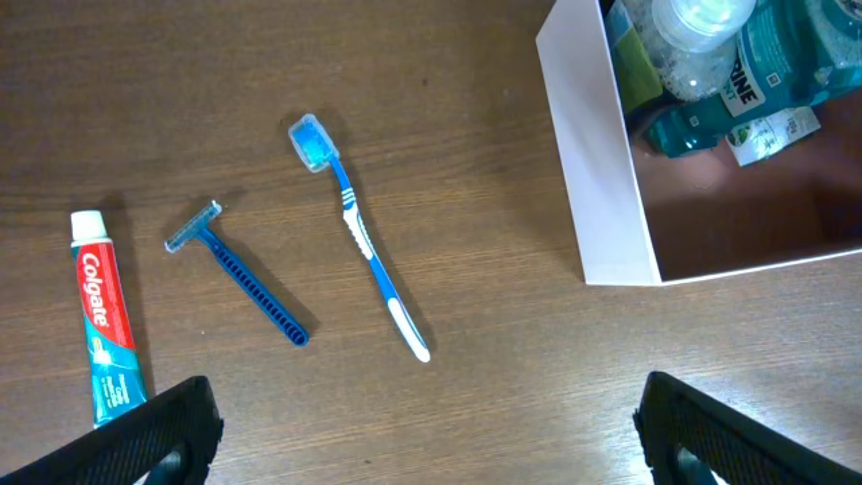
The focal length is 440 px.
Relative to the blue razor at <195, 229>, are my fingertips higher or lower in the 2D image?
lower

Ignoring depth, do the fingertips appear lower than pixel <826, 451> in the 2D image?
no

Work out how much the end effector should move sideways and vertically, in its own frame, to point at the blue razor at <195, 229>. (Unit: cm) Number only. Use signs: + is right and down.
(-16.0, 4.9)

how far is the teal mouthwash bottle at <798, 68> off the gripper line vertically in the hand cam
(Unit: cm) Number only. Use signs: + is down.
-5.6

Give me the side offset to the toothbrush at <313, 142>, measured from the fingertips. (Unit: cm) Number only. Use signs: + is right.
-8.3

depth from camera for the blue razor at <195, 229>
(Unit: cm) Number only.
29.4

